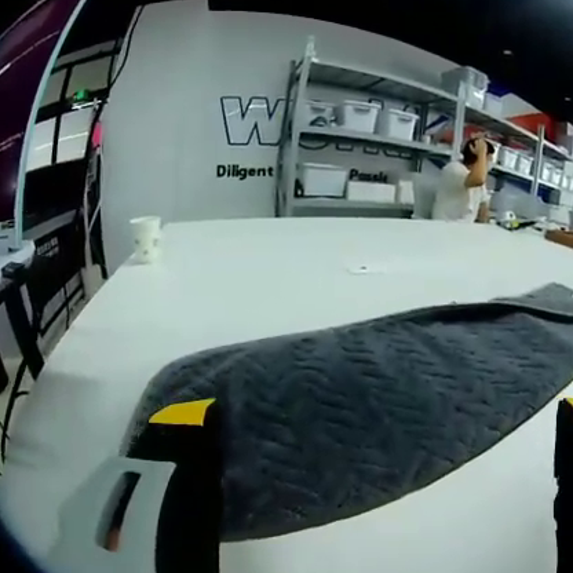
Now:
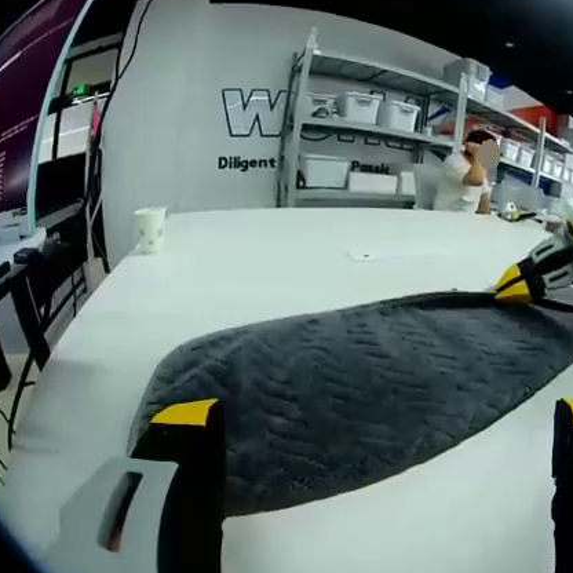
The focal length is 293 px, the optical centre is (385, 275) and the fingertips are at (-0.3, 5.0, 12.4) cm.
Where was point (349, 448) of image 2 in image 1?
[343, 475]
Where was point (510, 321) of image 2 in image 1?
[511, 336]
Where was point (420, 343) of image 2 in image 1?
[418, 362]
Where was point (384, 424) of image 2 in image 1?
[380, 450]
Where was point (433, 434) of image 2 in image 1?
[430, 460]
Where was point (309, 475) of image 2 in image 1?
[301, 504]
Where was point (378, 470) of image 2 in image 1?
[372, 498]
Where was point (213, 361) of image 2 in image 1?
[203, 381]
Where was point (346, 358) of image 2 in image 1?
[341, 379]
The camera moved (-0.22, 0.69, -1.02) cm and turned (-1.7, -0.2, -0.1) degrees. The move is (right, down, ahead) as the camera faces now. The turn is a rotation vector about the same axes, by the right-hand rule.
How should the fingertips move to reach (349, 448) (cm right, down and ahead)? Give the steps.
Match in image 1: (343, 475)
Lens distortion: too large to triangulate
Depth by eye ≈ 15.4 cm
Right of the camera ≈ -2.2 cm
Down from the camera ≈ 10.4 cm
From the fingertips = (right, down, depth) − fingertips = (-2.2, 10.4, 15.4) − (-0.3, 5.0, 12.4) = (-1.9, 5.4, 3.0) cm
Between the fingers? no
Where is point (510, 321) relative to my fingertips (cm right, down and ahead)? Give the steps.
Match in image 1: (511, 336)
Lens distortion: too large to triangulate
Depth by eye ≈ 33.7 cm
Right of the camera ≈ 15.5 cm
Down from the camera ≈ 5.7 cm
From the fingertips = (right, down, depth) − fingertips = (15.5, 5.7, 33.7) − (-0.3, 5.0, 12.4) = (15.8, 0.7, 21.3) cm
Between the fingers? no
